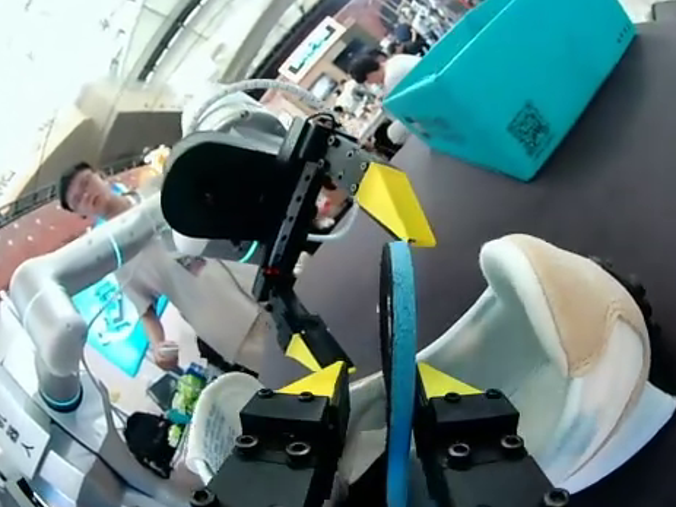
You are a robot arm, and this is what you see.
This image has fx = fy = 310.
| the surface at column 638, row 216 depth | 0.130 m. |
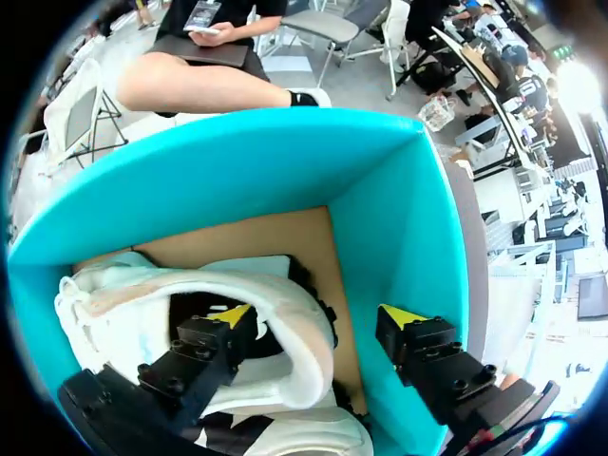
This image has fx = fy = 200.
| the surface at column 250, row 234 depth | 0.176 m. |
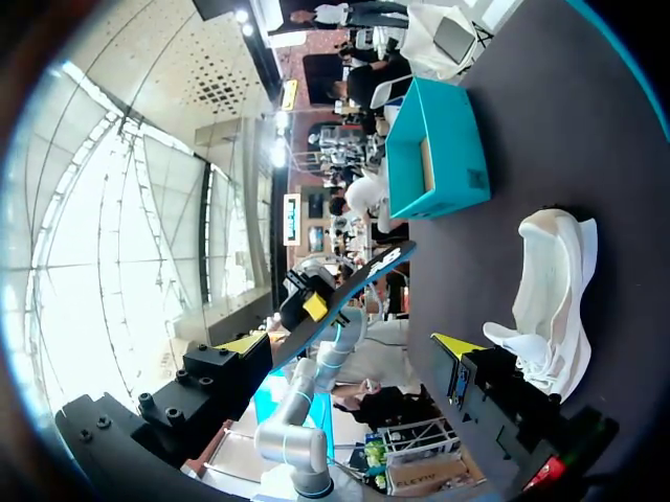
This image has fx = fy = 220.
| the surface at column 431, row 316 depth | 0.729 m. |
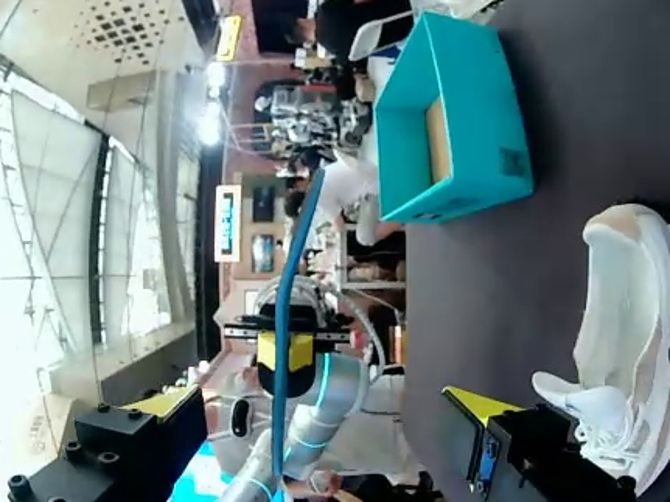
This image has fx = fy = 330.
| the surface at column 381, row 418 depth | 1.027 m. |
